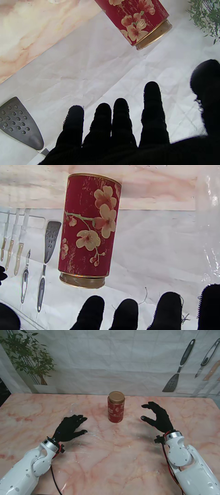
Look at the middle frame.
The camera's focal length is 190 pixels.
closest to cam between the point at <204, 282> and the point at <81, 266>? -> point at <81, 266>
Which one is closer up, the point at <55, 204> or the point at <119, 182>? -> point at <119, 182>
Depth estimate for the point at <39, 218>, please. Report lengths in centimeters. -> 77
